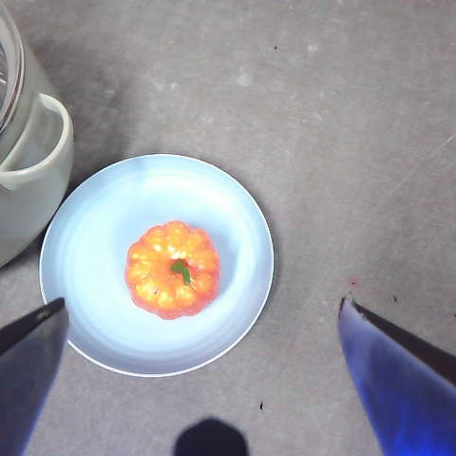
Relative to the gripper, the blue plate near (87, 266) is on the left.
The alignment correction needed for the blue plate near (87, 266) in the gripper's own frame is 0.105 meters to the left and 0.102 meters down.
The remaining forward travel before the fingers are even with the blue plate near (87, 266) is 0.233 meters.
